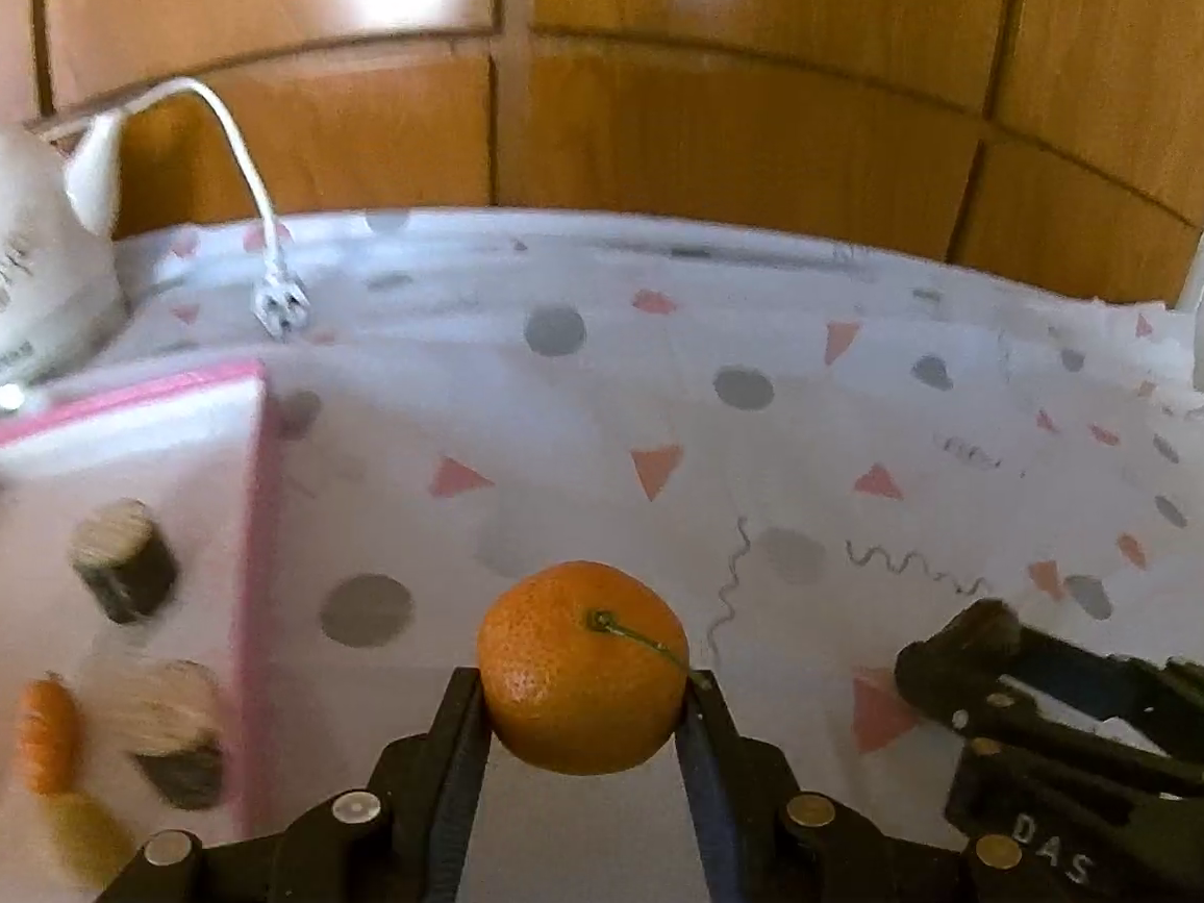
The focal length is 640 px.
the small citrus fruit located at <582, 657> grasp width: 3.5 cm
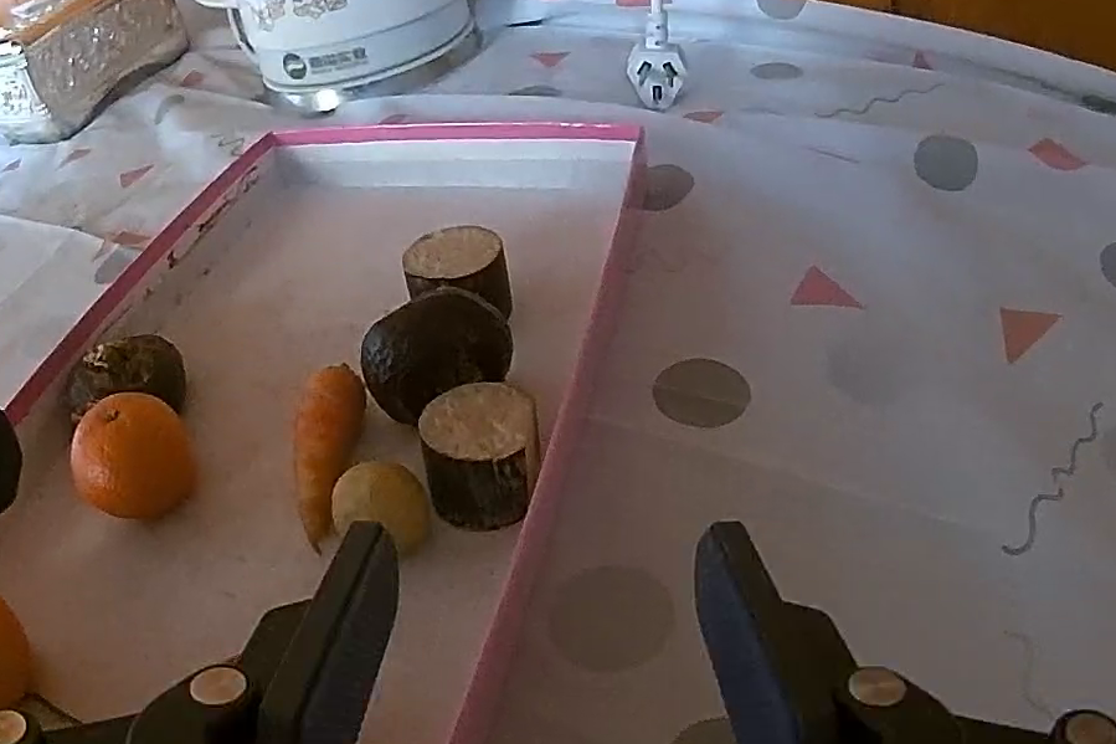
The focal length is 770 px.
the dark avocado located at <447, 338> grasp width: 2.8 cm
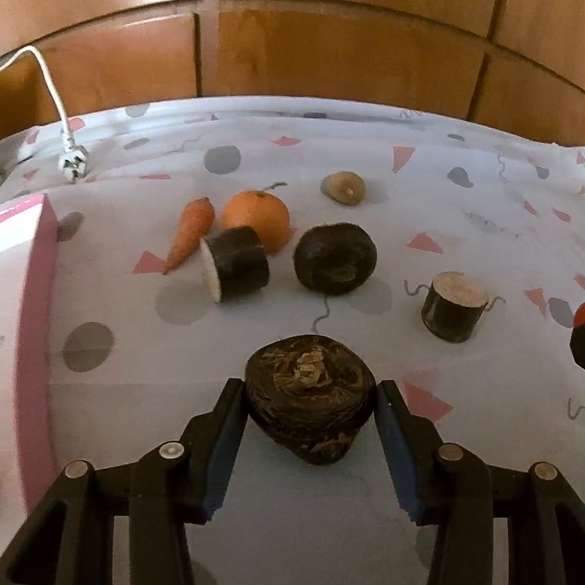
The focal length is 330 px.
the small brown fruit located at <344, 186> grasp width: 3.4 cm
